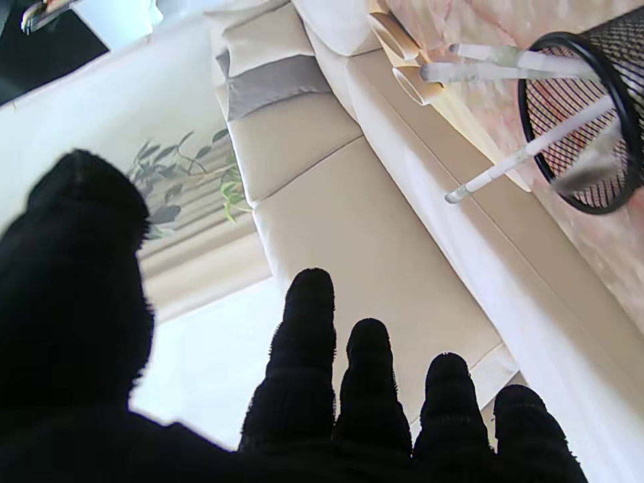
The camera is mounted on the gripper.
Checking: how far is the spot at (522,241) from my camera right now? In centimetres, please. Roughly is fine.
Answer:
The depth is 44 centimetres.
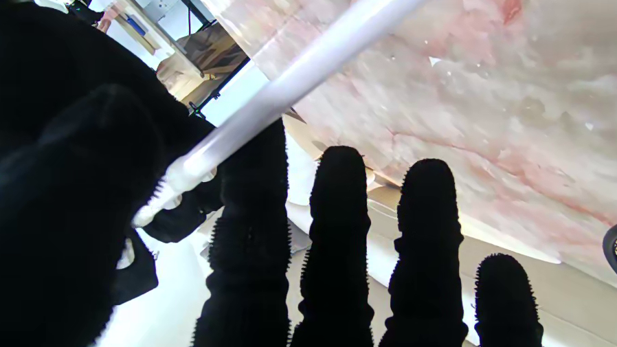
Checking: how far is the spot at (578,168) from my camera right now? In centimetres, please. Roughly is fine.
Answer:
The depth is 30 centimetres.
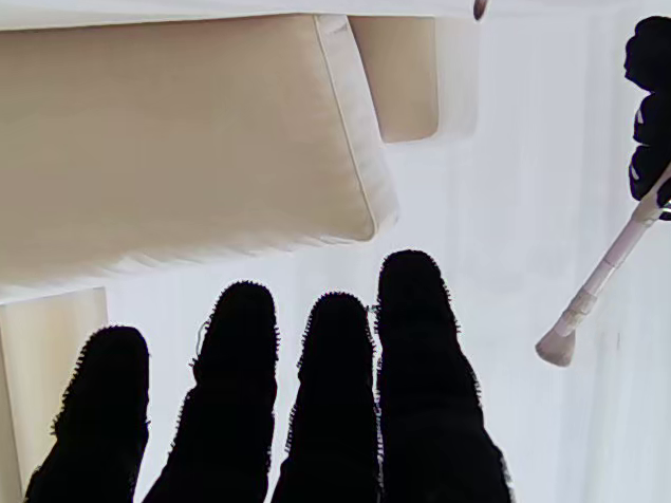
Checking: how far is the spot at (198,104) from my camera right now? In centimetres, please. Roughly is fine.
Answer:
The depth is 49 centimetres.
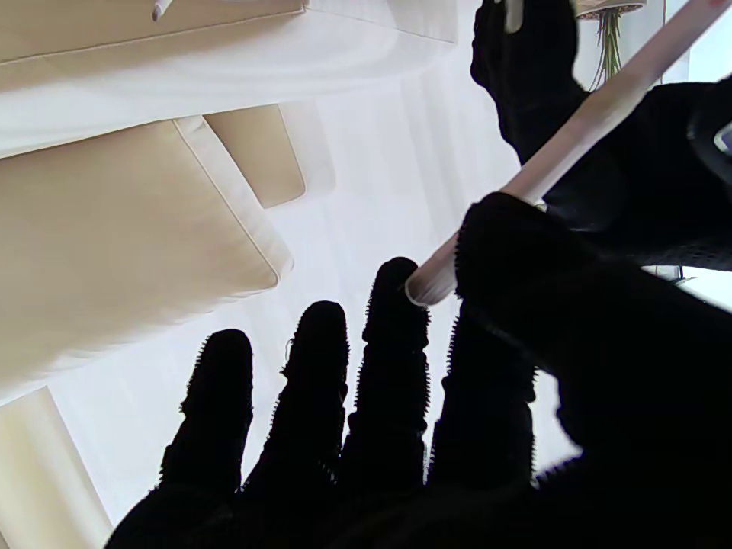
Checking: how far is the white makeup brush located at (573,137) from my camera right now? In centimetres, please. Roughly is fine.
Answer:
The depth is 12 centimetres.
